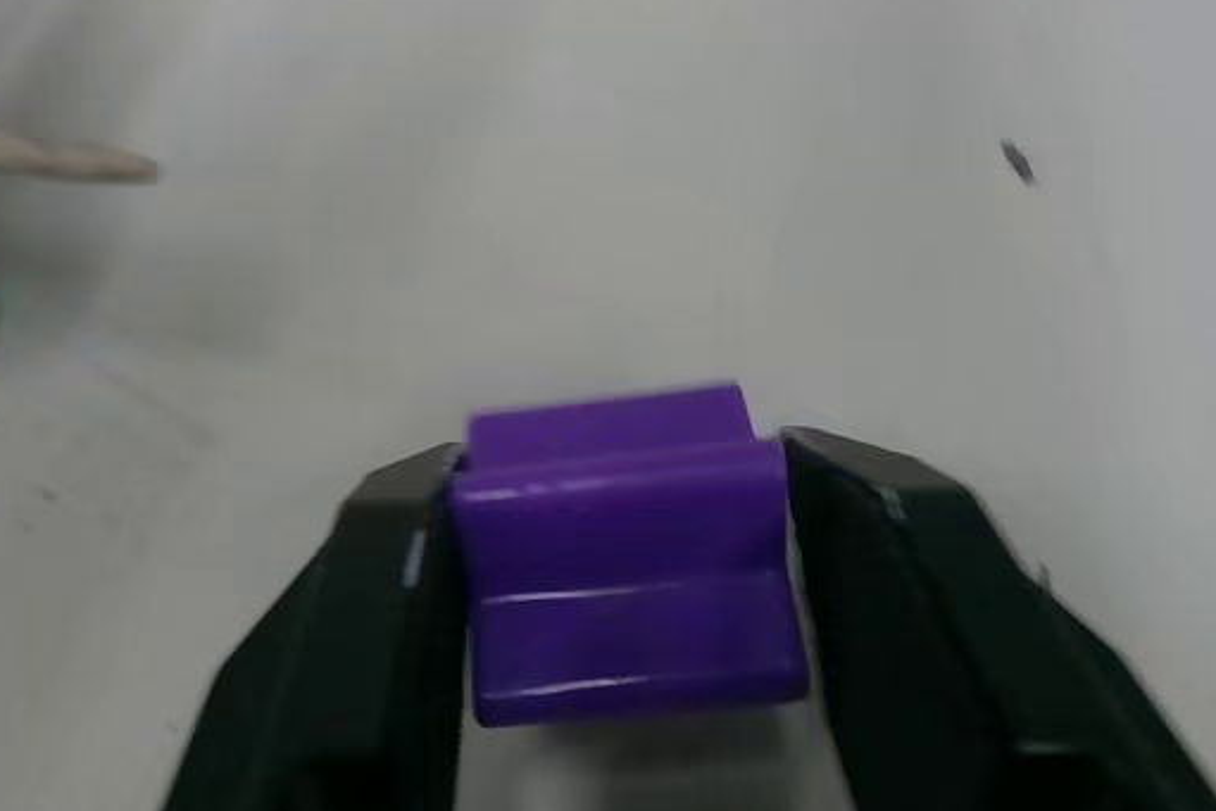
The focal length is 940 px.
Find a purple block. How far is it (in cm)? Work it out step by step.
Position in the image: (619, 579)
Endpoints: (467, 574), (787, 541)
Apparent size = √((787 − 467)² + (574 − 541)²) = 322 px
Real size ≈ 3.0 cm
Distance = focal length × real size ÷ apparent size = 940 × 3.0 ÷ 322 = 8.8 cm
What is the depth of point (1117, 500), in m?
0.101
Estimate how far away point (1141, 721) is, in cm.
6.1
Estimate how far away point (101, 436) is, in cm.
12.7
